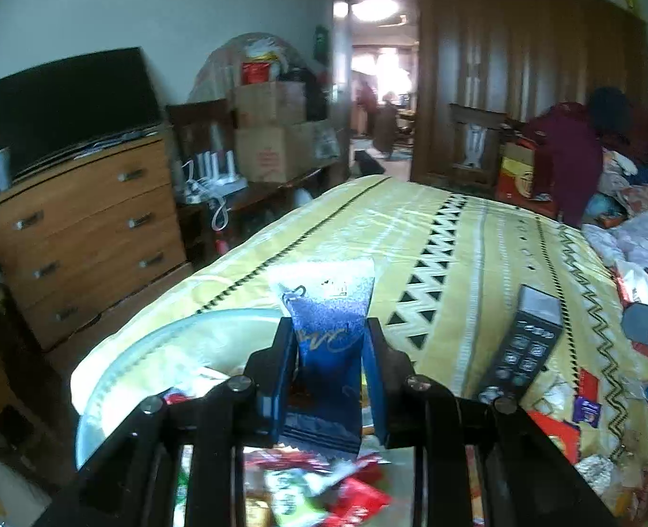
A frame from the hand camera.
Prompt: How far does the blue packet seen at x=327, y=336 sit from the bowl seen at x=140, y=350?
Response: 28.4 centimetres

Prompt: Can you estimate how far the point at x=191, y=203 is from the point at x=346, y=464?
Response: 123.9 centimetres

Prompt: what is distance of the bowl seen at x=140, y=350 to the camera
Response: 27.8 centimetres

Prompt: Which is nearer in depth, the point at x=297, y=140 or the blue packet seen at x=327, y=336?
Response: the blue packet seen at x=327, y=336

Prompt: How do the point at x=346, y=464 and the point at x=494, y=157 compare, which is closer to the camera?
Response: the point at x=346, y=464

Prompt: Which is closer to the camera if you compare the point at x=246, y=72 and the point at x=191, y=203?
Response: the point at x=191, y=203

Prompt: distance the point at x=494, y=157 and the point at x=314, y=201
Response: 140.1 centimetres

